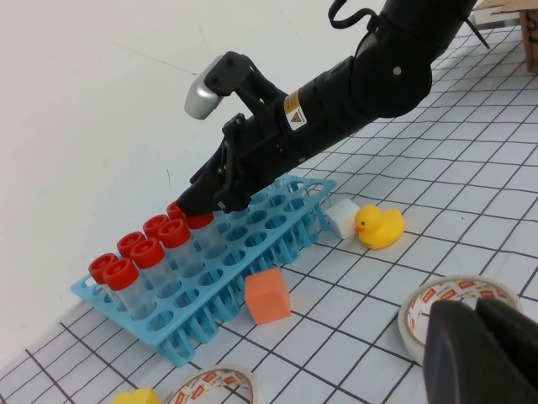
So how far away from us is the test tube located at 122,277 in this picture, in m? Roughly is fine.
0.46 m
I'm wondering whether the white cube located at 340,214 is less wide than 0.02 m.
no
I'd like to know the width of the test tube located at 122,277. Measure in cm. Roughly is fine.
2 cm
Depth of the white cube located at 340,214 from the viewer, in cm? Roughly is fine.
56 cm
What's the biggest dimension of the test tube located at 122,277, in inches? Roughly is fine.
2 in
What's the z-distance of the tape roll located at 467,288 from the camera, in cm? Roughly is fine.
42 cm
